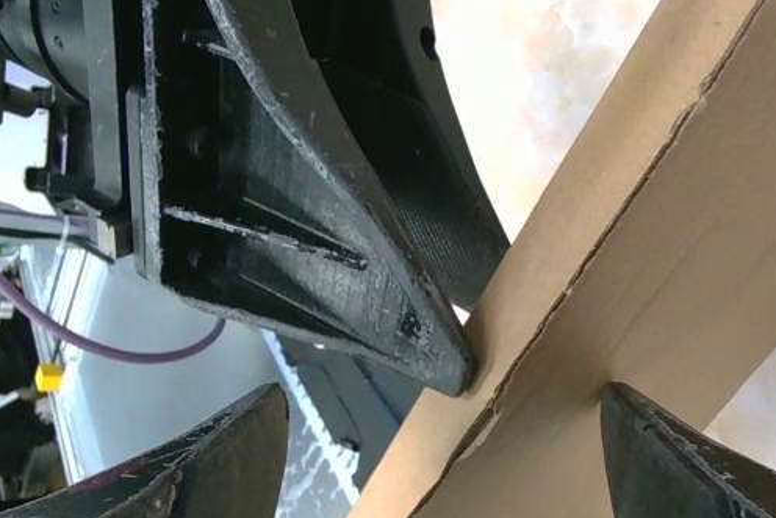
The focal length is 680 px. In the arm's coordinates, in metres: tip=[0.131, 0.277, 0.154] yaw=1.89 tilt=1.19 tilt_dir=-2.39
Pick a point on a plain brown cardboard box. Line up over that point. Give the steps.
Plain brown cardboard box: pixel (758, 144)
Spot straight below the gripper: (449, 395)
Gap right in the picture ≈ 0.058 m
Gap up in the picture ≈ 0.049 m
Picture right, in the arm's axes = (cos(yaw), sin(yaw)) = (cos(1.89), sin(1.89)) = (-0.314, 0.949)
Picture up, in the arm's axes = (-sin(yaw), cos(yaw)) = (-0.949, -0.314)
Move = gap right · picture right + gap up · picture up = 0.058 · (-0.314, 0.949) + 0.049 · (-0.949, -0.314) = (-0.065, 0.040) m
New position = tip + move = (0.131, 0.277) + (-0.065, 0.040) = (0.066, 0.317) m
Length of the move = √((-0.065)² + 0.040²) = 0.076 m
Lined up before the move (within 0.02 m)? 0.076 ≥ 0.02, so no
